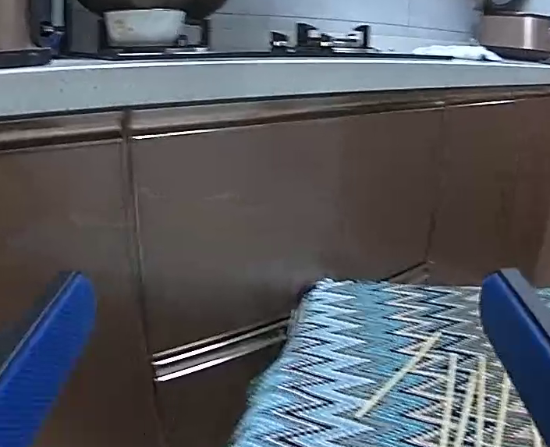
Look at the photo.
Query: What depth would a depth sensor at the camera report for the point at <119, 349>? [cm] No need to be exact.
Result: I'd say 58 centimeters.
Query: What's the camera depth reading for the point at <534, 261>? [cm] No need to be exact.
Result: It's roughly 128 centimeters from the lens.
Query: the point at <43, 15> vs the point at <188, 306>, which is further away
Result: I'd go with the point at <188, 306>.
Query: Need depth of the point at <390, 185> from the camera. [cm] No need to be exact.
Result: Estimated at 77 centimeters.
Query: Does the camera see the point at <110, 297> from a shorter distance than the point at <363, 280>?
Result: yes
